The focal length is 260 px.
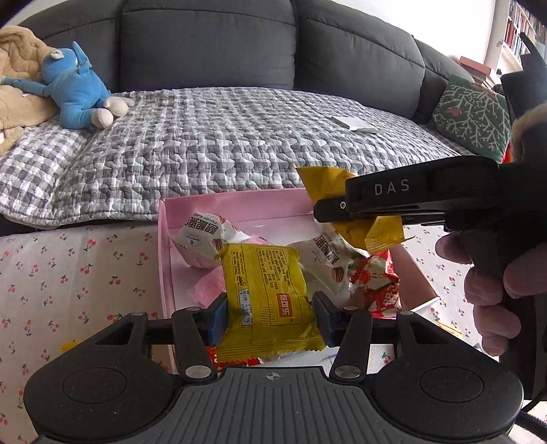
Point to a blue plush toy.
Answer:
[75, 92]

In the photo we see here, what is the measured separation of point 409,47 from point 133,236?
1.21 m

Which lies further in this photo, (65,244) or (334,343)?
(65,244)

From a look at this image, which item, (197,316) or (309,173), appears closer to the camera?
(197,316)

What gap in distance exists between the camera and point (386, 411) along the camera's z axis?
44mm

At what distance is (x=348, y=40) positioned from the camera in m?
0.68

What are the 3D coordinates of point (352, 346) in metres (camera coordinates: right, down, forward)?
(0.025, 0.035, 0.074)

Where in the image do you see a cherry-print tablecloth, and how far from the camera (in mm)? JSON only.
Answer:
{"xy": [68, 273], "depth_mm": 218}

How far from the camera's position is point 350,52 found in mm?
696

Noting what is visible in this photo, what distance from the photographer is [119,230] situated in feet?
0.91

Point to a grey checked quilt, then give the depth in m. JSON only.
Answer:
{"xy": [205, 137], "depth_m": 0.357}

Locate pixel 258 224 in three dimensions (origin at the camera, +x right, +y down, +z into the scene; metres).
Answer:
(-0.020, -0.015, 0.323)

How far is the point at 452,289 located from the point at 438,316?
69 millimetres

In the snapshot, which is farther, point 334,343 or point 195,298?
point 195,298

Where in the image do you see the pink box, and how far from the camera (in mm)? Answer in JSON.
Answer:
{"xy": [236, 205], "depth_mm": 305}

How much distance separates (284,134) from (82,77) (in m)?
0.49

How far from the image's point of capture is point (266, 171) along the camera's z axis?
343 millimetres

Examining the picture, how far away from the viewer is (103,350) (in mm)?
61

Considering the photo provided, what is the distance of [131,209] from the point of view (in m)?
0.28

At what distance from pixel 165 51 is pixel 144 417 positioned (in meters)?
0.81

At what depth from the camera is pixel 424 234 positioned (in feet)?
1.25
